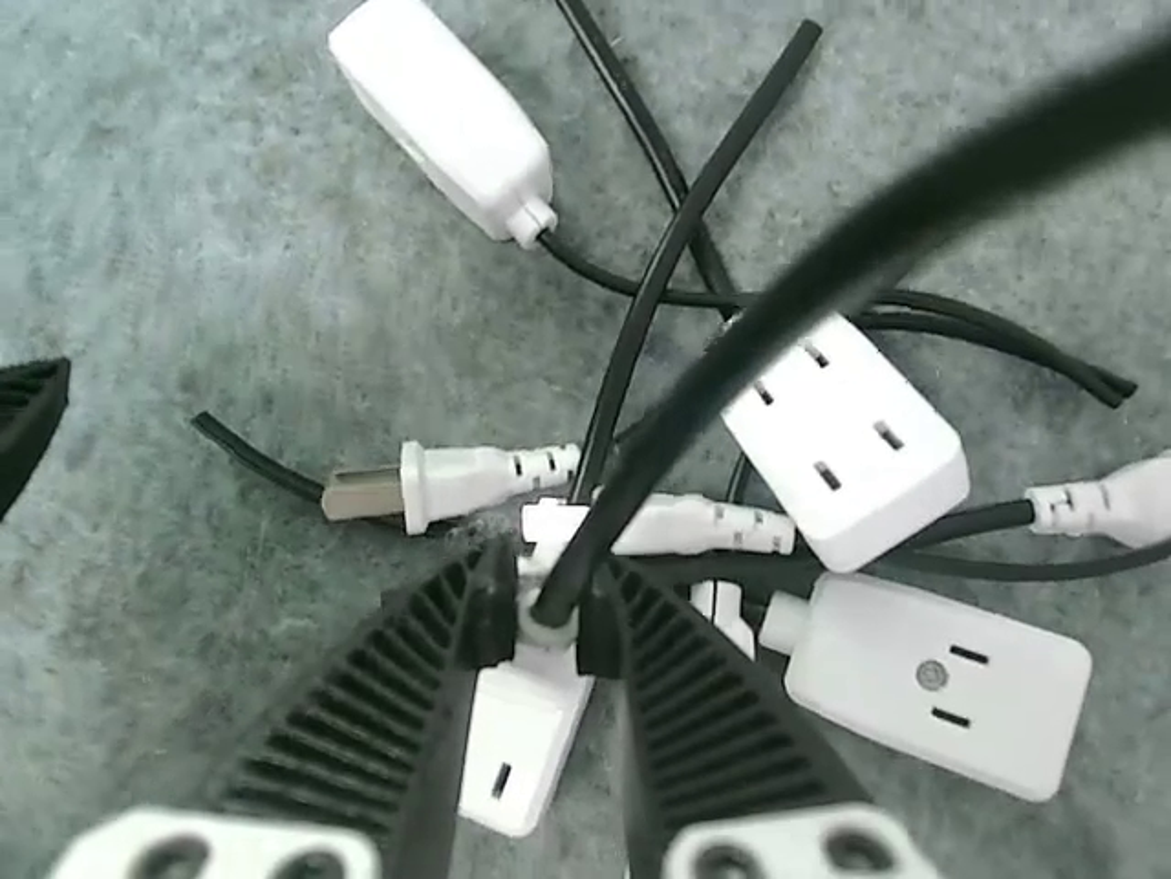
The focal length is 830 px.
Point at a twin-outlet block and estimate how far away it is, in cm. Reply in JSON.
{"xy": [860, 458], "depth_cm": 13.3}
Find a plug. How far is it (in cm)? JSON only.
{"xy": [974, 691], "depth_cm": 14.4}
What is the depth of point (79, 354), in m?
0.20
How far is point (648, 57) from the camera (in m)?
0.19
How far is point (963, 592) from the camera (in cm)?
17.8
